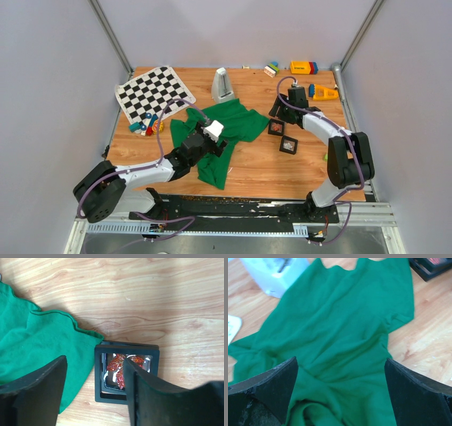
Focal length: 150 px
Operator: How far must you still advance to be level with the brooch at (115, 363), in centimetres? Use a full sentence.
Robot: Along where the gripper points, the separation between its tips and the brooch at (115, 363) is 1.4 centimetres.
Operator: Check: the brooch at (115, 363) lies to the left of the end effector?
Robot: nope
